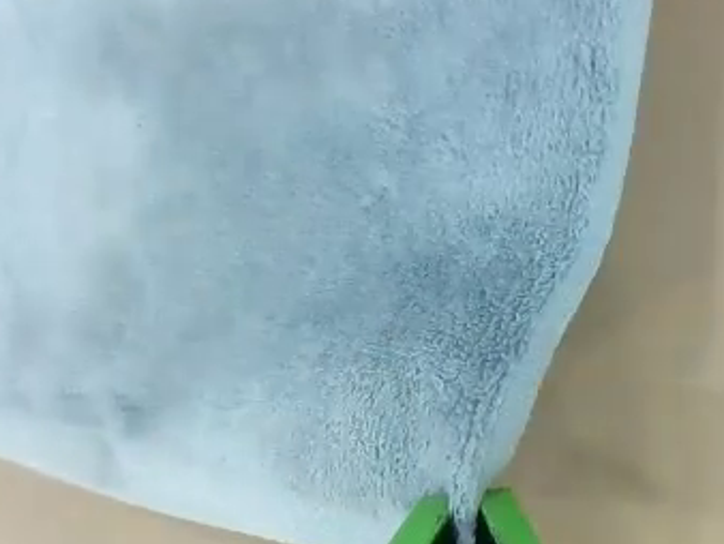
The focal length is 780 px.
<question>distance from camera to the surface at (x=489, y=43) in centimeters? Roughly is fine. Tell me briefly.</question>
<answer>About 17 cm.</answer>
<question>what is distance of the surface at (x=652, y=178) to the camera
Use centimeters. Roughly is fine. Tell me briefly.</question>
<answer>It's about 18 cm away.</answer>
<question>camera to the surface at (x=101, y=474) longer than camera to the surface at (x=414, y=433)? Write 1 for yes and 0 for no.</question>
<answer>1</answer>
<question>From the camera, how far is the surface at (x=123, y=339) in centimeters? Roughly is fine. Tell me briefly.</question>
<answer>Maybe 21 cm.</answer>
